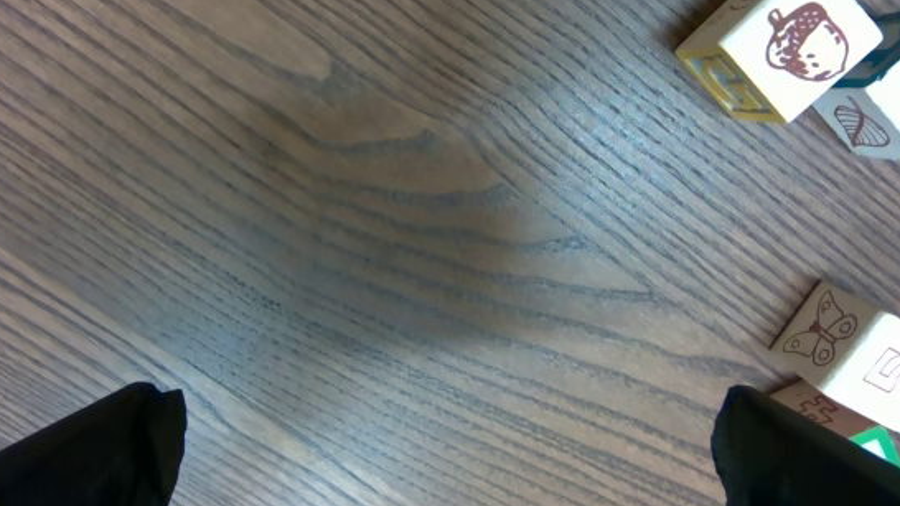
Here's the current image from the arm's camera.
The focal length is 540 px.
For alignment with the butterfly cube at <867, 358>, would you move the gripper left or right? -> Right
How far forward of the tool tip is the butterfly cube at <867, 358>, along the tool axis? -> About 55mm
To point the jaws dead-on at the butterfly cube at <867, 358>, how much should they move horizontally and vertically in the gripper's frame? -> 132mm right, 33mm down
